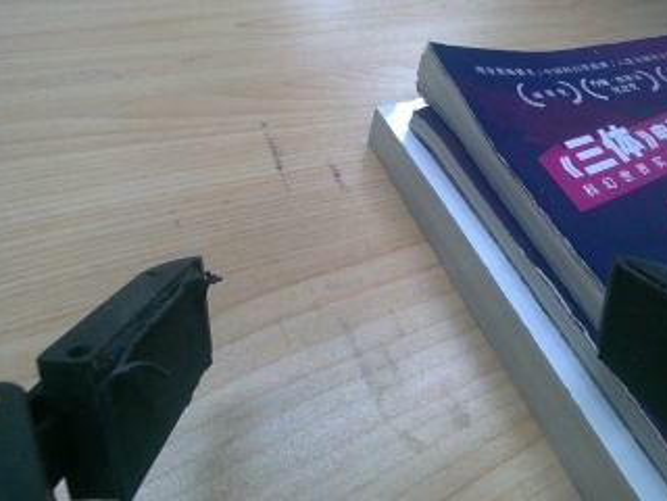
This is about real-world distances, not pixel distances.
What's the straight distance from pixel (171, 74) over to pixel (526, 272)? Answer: 178 mm.
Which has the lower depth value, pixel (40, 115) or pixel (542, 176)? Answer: Pixel (542, 176).
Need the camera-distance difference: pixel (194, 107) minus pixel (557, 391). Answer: 80 mm.
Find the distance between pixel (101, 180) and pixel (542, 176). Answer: 157 mm.
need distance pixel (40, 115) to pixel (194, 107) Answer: 61 mm.
